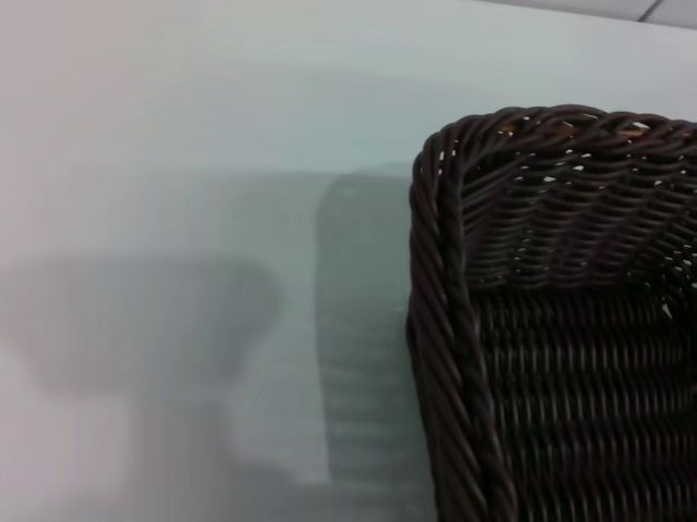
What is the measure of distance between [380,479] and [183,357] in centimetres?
11.3

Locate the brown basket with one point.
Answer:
[545, 326]

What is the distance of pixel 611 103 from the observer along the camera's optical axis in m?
0.45

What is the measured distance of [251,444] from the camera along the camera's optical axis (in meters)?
0.32

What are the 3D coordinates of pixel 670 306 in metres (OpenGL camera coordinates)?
(0.195, -0.025, -0.398)

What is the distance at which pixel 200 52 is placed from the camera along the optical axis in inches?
15.66

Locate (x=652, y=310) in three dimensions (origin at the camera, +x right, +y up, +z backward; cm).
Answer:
(18.4, -2.8, -39.5)

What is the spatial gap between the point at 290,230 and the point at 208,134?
0.07 meters

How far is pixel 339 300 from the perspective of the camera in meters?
0.36

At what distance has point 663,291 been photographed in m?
0.40

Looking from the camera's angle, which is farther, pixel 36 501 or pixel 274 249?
pixel 274 249

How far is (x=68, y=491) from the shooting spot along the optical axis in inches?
11.39

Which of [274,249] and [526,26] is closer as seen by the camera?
[274,249]

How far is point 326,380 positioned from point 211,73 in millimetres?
194

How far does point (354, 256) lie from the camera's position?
37.2cm

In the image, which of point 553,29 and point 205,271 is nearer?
point 205,271

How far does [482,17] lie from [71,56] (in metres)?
0.27

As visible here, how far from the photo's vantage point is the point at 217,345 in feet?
1.09
